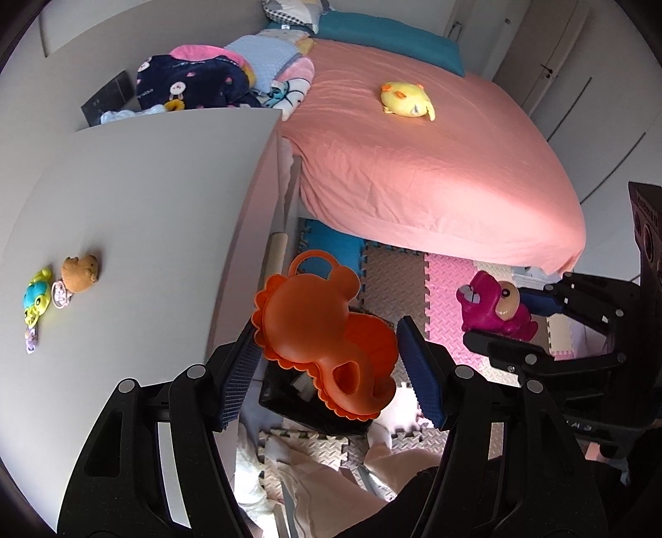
Question: So how far is point 318,148 from point 196,162 in mm?
Answer: 513 mm

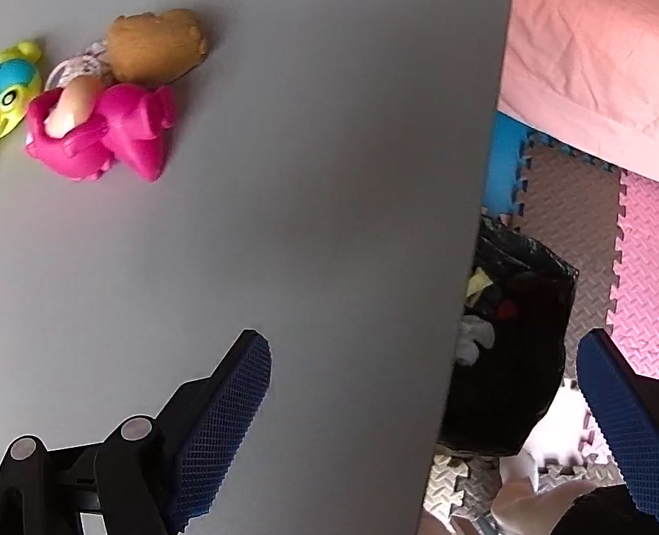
Question: So how far is point 343,133 from point 604,156 in mm?
Answer: 1002 mm

